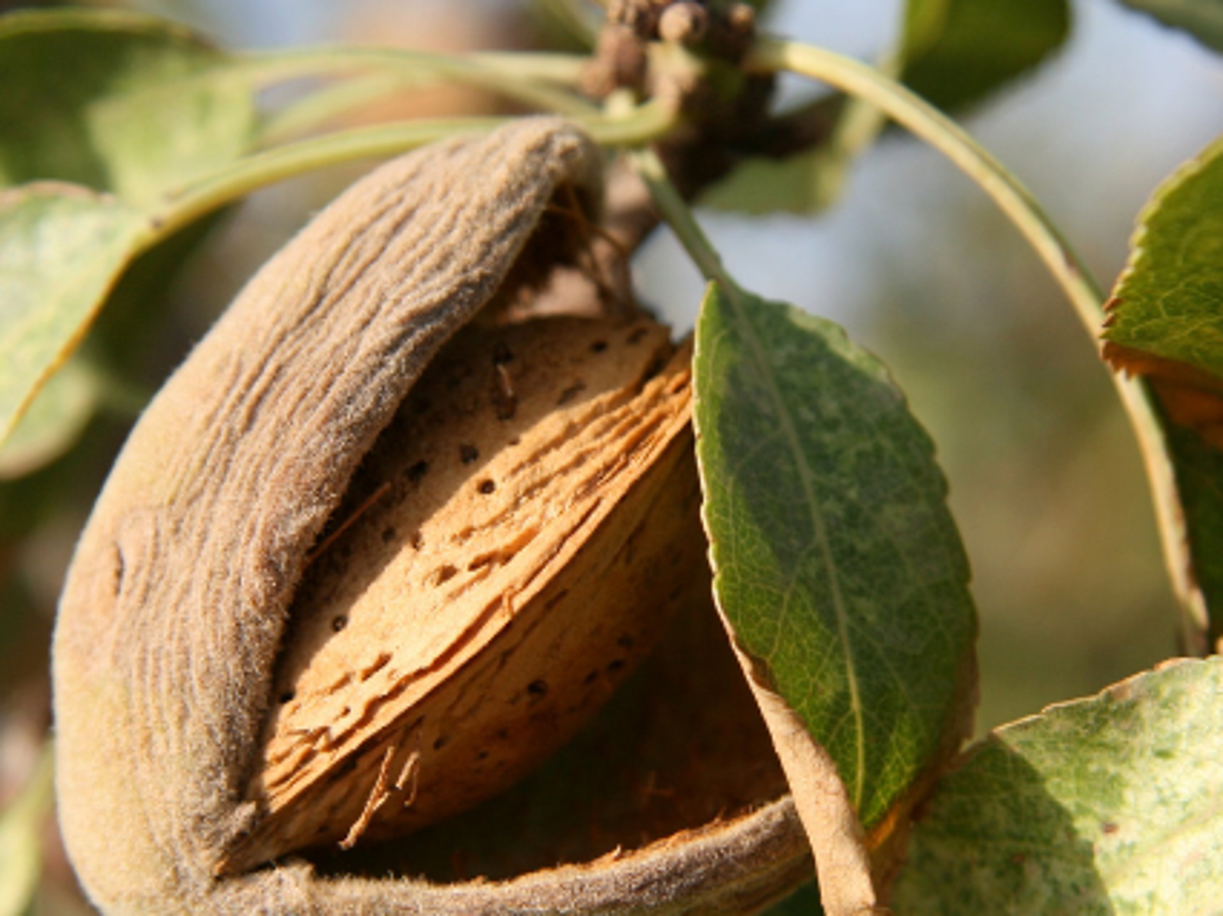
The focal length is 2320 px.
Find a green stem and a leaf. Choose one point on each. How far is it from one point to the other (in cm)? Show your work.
Green stem: at (1055, 265), depth ≈ 11.5 cm
Leaf: at (833, 587), depth ≈ 10.5 cm
Offset across the image ≈ 1.9 cm
Depth offset = 11.5 − 10.5 = 1.0 cm
Straight-line distance = √(offset across the image² + depth offset²) = √(1.9² + 1.0²) = 2.1 cm
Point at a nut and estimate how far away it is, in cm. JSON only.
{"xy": [245, 569], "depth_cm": 10.4}
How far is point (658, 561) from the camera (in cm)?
10.9
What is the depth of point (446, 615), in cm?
10.4
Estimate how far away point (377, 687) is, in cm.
10.4
